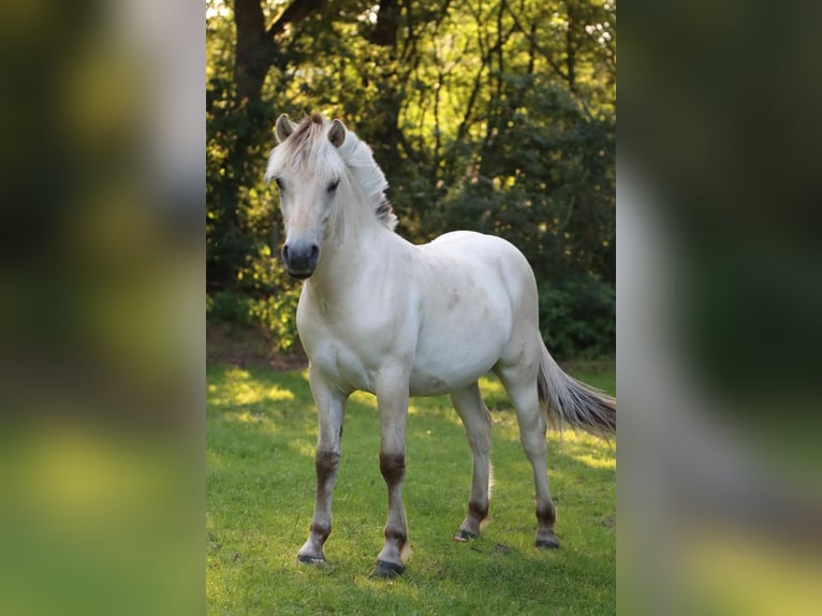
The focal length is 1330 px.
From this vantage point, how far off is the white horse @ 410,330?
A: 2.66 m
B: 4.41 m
B: 4.41 m
